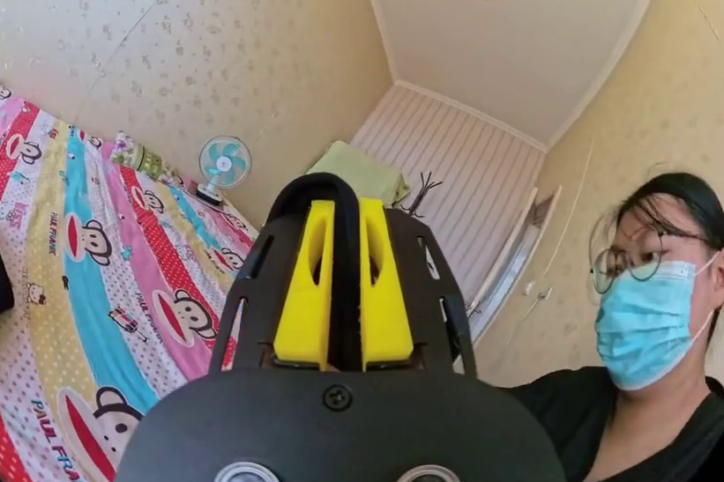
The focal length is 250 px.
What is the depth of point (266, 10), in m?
1.250
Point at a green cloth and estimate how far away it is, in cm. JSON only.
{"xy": [370, 179], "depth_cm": 244.7}
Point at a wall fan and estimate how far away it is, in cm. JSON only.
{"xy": [223, 161], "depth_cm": 147.4}
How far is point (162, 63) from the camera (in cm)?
98.5
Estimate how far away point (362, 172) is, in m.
2.479
